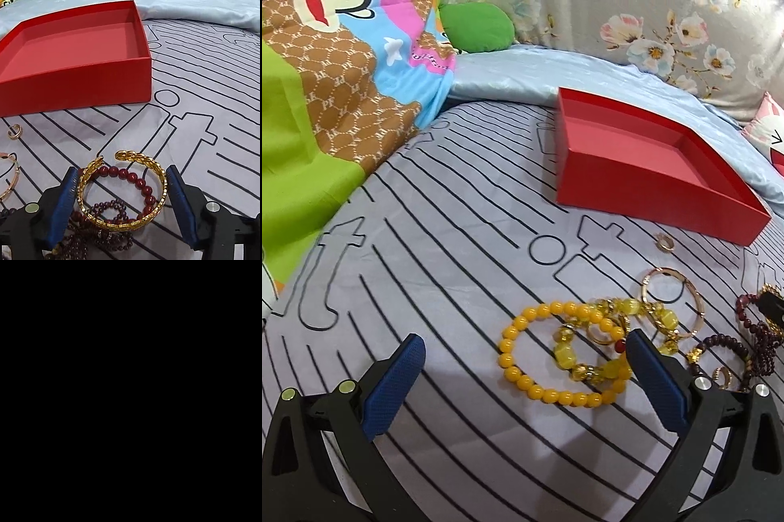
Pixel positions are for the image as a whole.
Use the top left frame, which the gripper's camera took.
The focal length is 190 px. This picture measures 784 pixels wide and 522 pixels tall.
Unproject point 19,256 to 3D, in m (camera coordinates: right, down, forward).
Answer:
(-0.037, 0.044, 0.046)

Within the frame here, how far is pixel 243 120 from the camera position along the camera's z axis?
0.539 feet

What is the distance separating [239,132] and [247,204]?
0.069 m

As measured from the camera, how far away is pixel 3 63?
261 mm

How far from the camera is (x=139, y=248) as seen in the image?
0.359ft

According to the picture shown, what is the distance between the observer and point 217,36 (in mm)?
283

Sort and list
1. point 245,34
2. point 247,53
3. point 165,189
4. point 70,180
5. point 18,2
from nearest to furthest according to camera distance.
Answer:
point 70,180, point 165,189, point 247,53, point 245,34, point 18,2

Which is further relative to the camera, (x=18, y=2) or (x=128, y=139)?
(x=18, y=2)

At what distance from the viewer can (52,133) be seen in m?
0.173

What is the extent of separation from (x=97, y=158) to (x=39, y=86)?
0.087 m

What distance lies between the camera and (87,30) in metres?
0.319

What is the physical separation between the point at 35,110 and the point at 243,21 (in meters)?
0.418

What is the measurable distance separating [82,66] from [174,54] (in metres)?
0.147

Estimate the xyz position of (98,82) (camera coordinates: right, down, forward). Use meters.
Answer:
(-0.028, -0.042, 0.163)

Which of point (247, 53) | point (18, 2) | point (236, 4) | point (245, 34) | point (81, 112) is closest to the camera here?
point (81, 112)

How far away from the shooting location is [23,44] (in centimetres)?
32.1

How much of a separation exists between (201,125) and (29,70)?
9.87 inches

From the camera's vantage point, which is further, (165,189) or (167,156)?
(167,156)

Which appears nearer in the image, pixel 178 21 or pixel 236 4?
pixel 178 21

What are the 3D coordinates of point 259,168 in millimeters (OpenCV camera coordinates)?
(111, 33, 133)

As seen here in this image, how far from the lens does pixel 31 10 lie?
1.286 ft

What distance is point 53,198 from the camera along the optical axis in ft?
0.277

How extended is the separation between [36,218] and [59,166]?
0.086 meters
